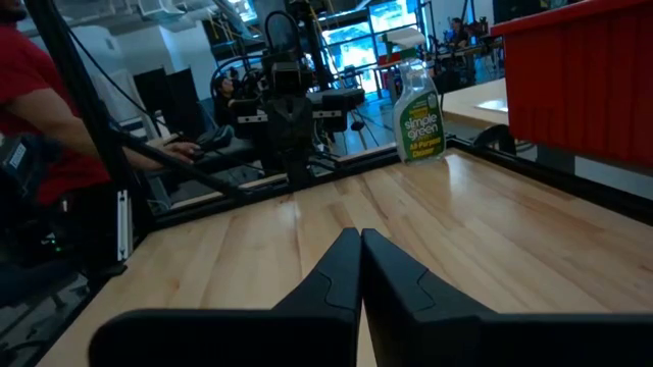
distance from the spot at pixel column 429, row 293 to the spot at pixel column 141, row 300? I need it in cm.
53.0 centimetres
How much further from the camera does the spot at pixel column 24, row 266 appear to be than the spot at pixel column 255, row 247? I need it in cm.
17.2 centimetres
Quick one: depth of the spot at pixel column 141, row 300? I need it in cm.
48.0 centimetres
